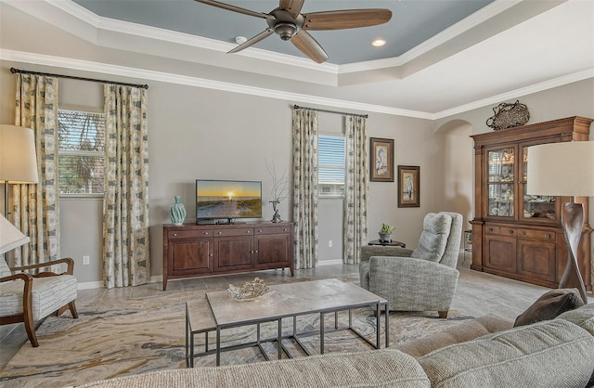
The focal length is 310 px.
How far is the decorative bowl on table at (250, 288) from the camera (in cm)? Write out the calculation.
Endpoints: (228, 295), (267, 284)
Actual size ≈ 29.9 cm
Size in pixels = √((267 − 228)² + (295 − 284)²) = 41 px
Depth = focal length × actual size / size in pixels = 310 × 29.9 / 41 = 226.1 cm
